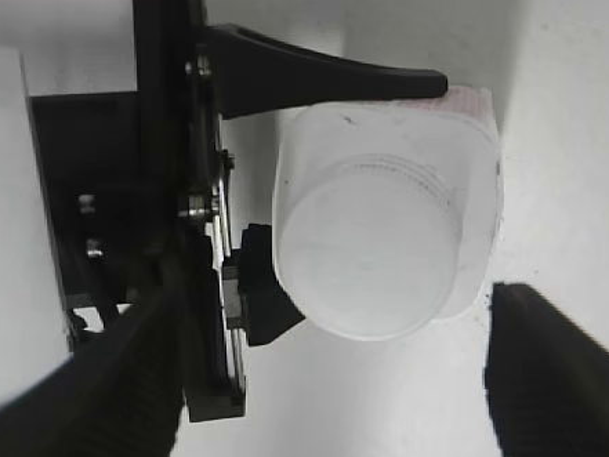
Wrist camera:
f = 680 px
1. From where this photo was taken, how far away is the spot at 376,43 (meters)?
0.252 meters
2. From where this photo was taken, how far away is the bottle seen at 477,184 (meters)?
0.160 meters
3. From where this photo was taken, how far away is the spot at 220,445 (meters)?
0.336 meters
